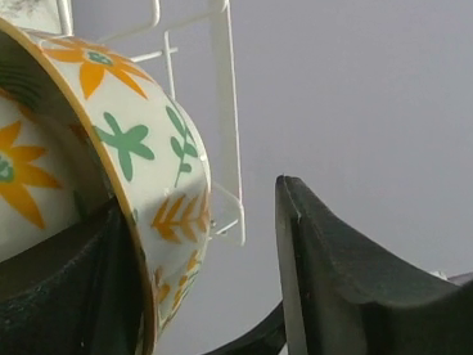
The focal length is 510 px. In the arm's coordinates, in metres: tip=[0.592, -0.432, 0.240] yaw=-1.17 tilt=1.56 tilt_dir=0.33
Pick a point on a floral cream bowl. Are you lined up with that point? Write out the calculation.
Floral cream bowl: pixel (144, 148)
Going straight down, the gripper lands at: (206, 185)
Error right in the image ≈ -0.028 m
Error up in the image ≈ -0.004 m
Image right, in the arm's axes = (cos(yaw), sin(yaw)) = (cos(-1.17), sin(-1.17)) = (0.390, -0.921)
Image up, in the arm's axes = (-sin(yaw), cos(yaw)) = (0.921, 0.390)
Move = error right · image right + error up · image up = -0.028 · (0.390, -0.921) + (-0.004) · (0.921, 0.390) = (-0.015, 0.024) m
Target = tip + move = (0.592, -0.432) + (-0.015, 0.024) = (0.577, -0.408) m
Distance to move = √((-0.015)² + 0.024²) = 0.028 m
Lined up (within 0.02 m)? 0.028 ≥ 0.02, so no
